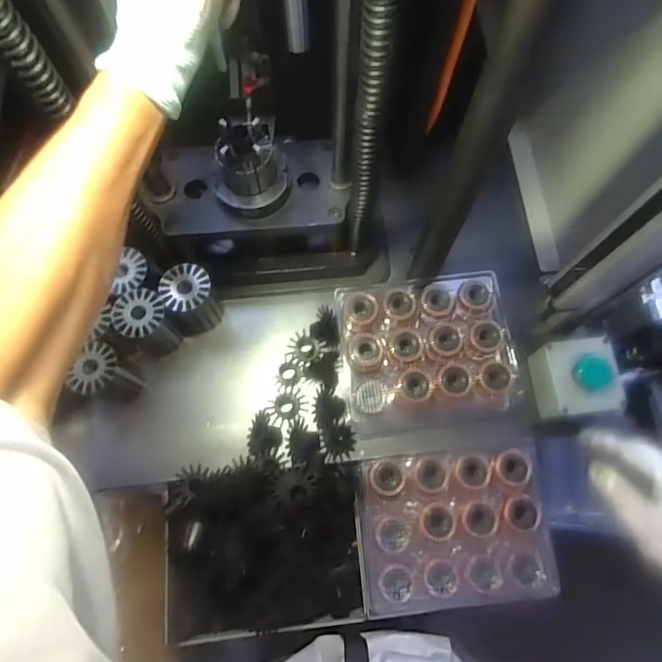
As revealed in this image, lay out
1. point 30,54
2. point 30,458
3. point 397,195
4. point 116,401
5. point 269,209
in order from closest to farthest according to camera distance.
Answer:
1. point 30,458
2. point 30,54
3. point 269,209
4. point 116,401
5. point 397,195

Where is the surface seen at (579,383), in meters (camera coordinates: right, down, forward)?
(0.270, 0.056, 0.538)

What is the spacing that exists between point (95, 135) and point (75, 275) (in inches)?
3.05

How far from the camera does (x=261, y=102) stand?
632 millimetres

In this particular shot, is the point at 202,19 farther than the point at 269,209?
No

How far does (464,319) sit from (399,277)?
0.11m

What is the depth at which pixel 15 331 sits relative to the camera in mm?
253

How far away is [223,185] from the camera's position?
0.52m

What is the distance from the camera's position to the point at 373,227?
62.9cm

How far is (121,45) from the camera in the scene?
0.946 feet

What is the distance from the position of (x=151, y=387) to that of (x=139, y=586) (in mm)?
209

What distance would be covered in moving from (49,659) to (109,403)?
42.2 centimetres

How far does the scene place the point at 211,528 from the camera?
54.0cm

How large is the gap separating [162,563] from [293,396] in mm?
227

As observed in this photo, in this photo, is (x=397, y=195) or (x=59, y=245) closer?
(x=59, y=245)

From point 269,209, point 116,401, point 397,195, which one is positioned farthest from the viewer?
point 397,195

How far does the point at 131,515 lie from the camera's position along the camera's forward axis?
55.8 cm

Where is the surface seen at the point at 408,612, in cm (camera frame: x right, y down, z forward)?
(8.1, 28.9, 52.5)

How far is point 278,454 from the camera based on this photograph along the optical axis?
572mm

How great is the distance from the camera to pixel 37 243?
264 mm

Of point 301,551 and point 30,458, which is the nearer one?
point 30,458

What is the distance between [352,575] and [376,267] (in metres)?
0.36

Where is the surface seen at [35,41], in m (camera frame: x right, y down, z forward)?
(-0.182, -0.179, 0.316)
